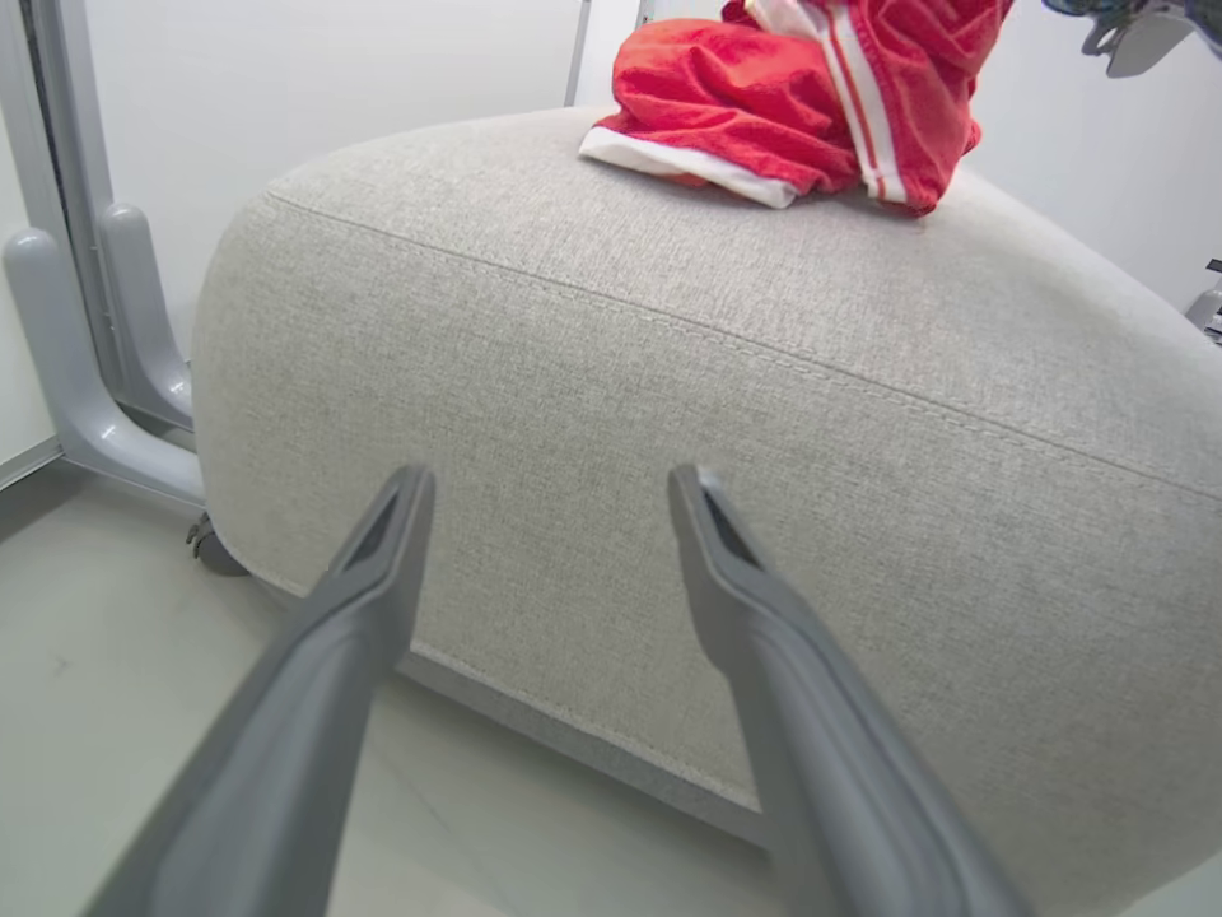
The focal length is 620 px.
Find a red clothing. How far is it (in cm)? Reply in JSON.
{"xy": [775, 102], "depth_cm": 28.4}
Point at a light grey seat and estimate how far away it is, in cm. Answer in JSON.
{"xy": [775, 446], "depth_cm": 22.5}
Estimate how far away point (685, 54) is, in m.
0.296
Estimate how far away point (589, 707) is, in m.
0.309
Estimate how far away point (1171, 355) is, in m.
0.245
